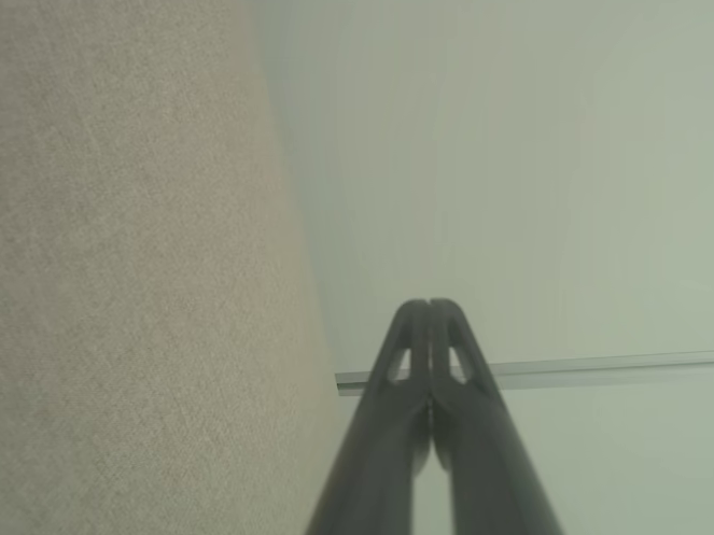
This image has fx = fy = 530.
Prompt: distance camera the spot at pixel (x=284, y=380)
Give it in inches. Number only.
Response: 15.9

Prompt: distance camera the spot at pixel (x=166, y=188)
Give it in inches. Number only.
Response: 10.6

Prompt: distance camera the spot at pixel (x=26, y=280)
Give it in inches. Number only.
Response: 7.5

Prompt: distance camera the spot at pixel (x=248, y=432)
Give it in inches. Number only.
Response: 13.1

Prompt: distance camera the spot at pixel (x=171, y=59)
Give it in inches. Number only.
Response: 11.3

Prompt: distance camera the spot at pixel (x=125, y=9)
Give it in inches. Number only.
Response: 9.9

